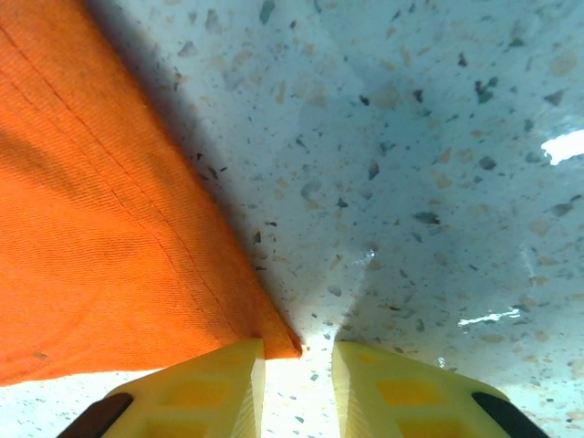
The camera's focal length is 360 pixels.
The point at <72, 396> — depth, in meters? Return JSON. Answer: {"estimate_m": 0.151}
Of the point at <266, 410> and the point at <491, 399>, which lies nearer to the camera? Return JSON. Answer: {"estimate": "point at <491, 399>"}
In this picture, how far from the camera is the point at <167, 295>, in meters? Return JSON. Answer: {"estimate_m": 0.094}
what depth is the point at <428, 279> at
Use meters. Return JSON. Answer: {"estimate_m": 0.072}
